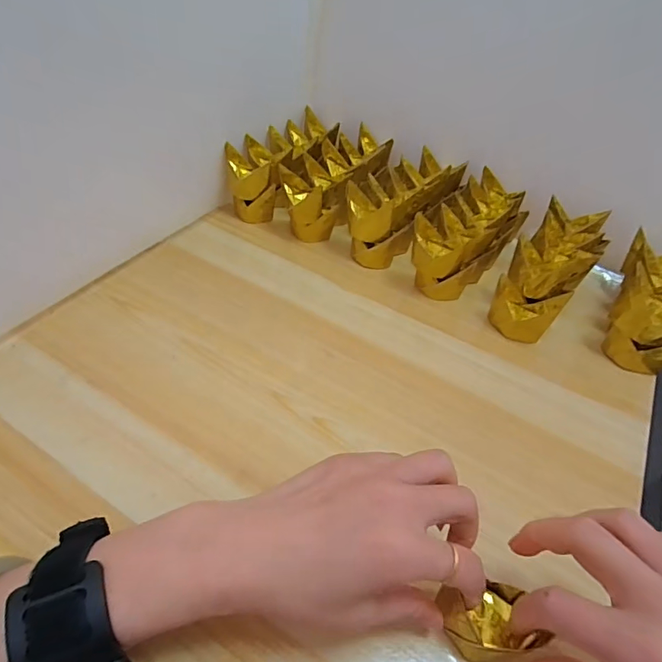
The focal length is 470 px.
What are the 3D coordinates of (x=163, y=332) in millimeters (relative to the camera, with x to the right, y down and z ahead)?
(-137, 1, 387)

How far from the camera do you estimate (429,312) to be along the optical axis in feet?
1.52

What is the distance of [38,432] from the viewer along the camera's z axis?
1.013ft

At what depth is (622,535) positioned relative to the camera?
20.9cm

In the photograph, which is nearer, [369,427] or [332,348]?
[369,427]

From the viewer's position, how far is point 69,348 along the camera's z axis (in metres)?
0.36

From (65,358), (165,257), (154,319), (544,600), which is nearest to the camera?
(544,600)

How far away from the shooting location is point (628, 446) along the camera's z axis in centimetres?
35.0

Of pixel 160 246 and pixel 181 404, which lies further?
pixel 160 246

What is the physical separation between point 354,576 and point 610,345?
13.23 inches

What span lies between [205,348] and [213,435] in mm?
84

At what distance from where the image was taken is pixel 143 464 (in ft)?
0.99

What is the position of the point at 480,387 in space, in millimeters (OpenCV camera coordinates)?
(118, 44, 375)

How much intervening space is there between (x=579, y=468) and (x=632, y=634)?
167mm

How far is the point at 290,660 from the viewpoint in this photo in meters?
0.24

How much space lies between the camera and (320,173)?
51.2cm

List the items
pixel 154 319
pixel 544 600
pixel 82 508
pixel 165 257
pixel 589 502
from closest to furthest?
1. pixel 544 600
2. pixel 82 508
3. pixel 589 502
4. pixel 154 319
5. pixel 165 257

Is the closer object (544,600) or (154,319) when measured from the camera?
(544,600)

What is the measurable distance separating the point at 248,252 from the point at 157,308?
0.373 feet

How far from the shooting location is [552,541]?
22.2 cm

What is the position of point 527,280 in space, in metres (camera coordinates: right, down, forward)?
(0.176, -0.045, 0.425)

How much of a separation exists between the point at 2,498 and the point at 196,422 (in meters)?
0.12

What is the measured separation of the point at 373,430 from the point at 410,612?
0.13m
